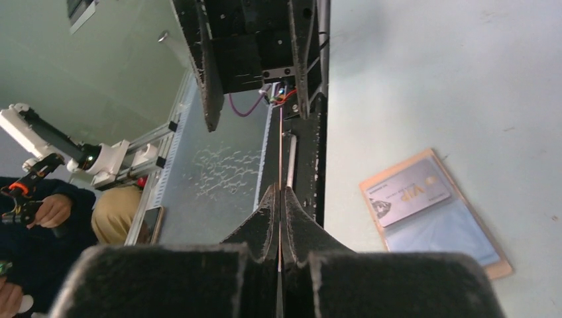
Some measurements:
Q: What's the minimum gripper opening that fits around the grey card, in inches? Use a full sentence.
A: Measured across, the grey card comes to 2.2 inches.
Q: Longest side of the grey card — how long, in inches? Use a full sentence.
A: Based on the photo, the length of the grey card is estimated at 3.4 inches.
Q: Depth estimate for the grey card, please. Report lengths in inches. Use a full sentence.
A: The z-distance from the camera to the grey card is 13.6 inches.
